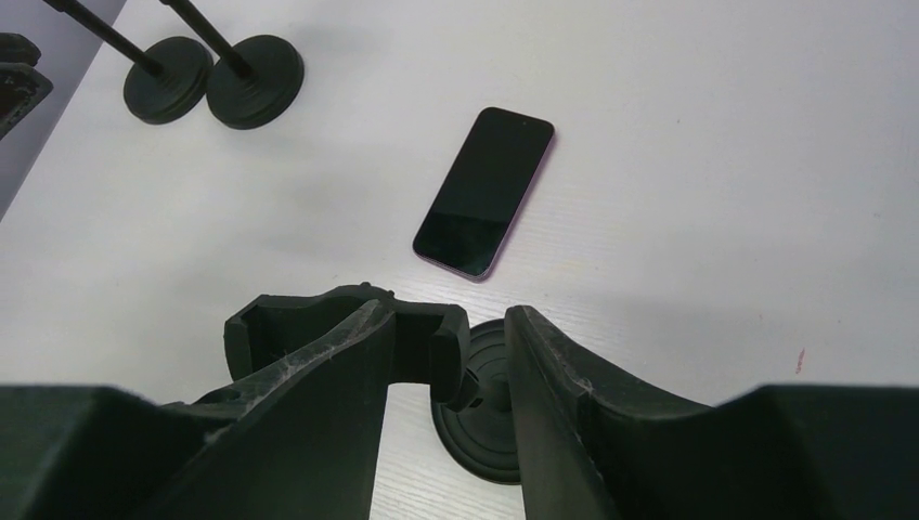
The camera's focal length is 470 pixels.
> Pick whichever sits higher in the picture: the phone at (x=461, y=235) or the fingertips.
the phone at (x=461, y=235)
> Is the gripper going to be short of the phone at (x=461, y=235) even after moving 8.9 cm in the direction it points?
yes
